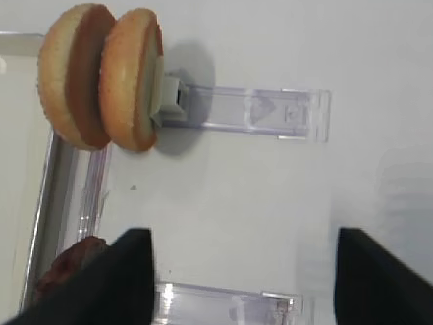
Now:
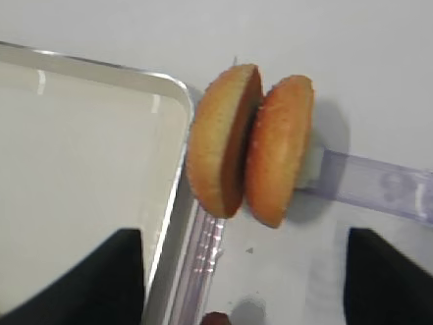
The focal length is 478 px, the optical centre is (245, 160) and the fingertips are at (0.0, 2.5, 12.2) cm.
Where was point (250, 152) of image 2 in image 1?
[99, 80]
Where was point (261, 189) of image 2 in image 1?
[108, 110]
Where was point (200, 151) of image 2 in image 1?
[45, 80]
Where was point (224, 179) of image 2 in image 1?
[72, 104]
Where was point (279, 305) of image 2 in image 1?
[164, 232]
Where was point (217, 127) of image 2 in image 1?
[56, 55]
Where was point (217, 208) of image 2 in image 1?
[75, 137]
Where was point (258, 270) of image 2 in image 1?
[144, 204]
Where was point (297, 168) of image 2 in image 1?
[136, 85]
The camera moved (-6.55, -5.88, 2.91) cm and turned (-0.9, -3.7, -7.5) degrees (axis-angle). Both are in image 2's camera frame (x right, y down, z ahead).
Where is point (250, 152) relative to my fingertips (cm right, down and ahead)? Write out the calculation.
In image 1: (99, 80)
Lens distortion: small
With the camera's turn undone = (99, 80) rotated by (0.9, 3.7, 7.5) degrees = (144, 58)
Shift in x = 144 - 250 = -106 px
Pixels from centre = 144 - 245 = -101 px
Depth = (focal length * move right - pixels from centre * move ahead) / shift = (478 * (-6.55) - (-101) * 2.91) / (-106) = (-3130.9 - (-293.91)) / (-106) = -2836.99 / (-106) = 26.8 cm
Right of the camera = (x - centre x) * depth / focal length = (250 - 245) * 26.8 / 478 = 0.3 cm
Down from the camera = (y - centre y) * depth / focal length = (152 - 160) * 26.8 / 478 = -0.4 cm
Offset = (right, down, depth) - fingertips = (0.3, -0.4, 26.8) - (0.0, 2.5, 12.2) = (0.3, -2.9, 14.6) cm
Between the fingers? no
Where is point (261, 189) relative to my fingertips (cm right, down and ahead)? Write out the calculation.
In image 1: (108, 110)
Lens distortion: small
With the camera's turn undone = (108, 110) rotated by (0.9, 3.7, 7.5) degrees = (149, 88)
Shift in x = 149 - 261 = -112 px
Pixels from centre = 149 - 245 = -96 px
Depth = (focal length * move right - pixels from centre * move ahead) / shift = (478 * (-6.55) - (-96) * 2.91) / (-112) = (-3130.9 - (-279.36)) / (-112) = -2851.54 / (-112) = 25.5 cm
Right of the camera = (x - centre x) * depth / focal length = (261 - 245) * 25.5 / 478 = 0.9 cm
Down from the camera = (y - centre y) * depth / focal length = (189 - 160) * 25.5 / 478 = 1.5 cm
Offset = (right, down, depth) - fingertips = (0.9, 1.5, 25.5) - (0.0, 2.5, 12.2) = (0.9, -1.0, 13.3) cm
Between the fingers? no
